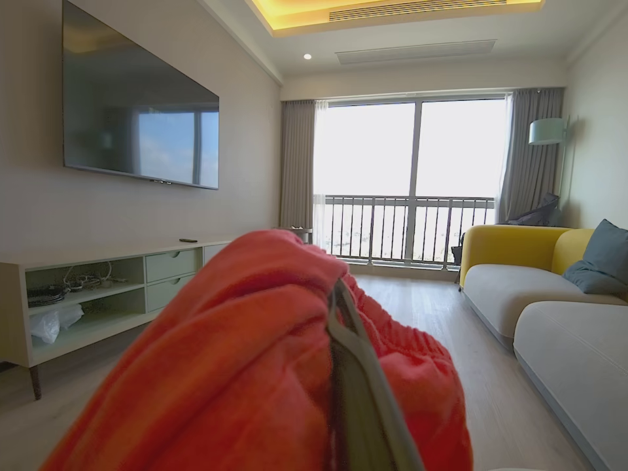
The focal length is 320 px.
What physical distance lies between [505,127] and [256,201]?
256.8cm

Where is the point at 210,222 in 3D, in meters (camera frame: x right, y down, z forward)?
(-0.813, -0.104, 2.548)

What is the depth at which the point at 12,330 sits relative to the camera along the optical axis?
109.1 centimetres

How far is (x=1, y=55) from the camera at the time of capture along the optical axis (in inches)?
47.65

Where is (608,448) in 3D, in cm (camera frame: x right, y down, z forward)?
(73.1, 52.9, 76.3)

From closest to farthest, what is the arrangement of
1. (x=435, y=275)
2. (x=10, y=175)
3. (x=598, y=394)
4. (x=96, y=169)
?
1. (x=598, y=394)
2. (x=10, y=175)
3. (x=96, y=169)
4. (x=435, y=275)

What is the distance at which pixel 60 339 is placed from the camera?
4.087 ft

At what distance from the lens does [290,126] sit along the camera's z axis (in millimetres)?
3657

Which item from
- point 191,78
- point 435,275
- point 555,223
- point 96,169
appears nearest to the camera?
point 96,169

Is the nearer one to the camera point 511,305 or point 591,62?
point 511,305

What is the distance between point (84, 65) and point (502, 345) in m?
2.48

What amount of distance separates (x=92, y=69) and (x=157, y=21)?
0.73 meters

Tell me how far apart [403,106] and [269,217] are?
1880mm

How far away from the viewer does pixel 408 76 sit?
3.31m

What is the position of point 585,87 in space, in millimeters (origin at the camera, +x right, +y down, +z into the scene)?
(2235, -1223, 2578)

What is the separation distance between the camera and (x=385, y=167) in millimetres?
3562

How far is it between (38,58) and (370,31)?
2474mm

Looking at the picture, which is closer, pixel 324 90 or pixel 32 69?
pixel 32 69

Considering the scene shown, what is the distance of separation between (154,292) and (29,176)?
2.397 ft

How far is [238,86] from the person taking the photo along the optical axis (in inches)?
112.44

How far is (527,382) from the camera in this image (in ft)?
4.44

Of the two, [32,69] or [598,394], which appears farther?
[32,69]

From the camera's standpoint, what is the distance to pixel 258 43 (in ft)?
10.16
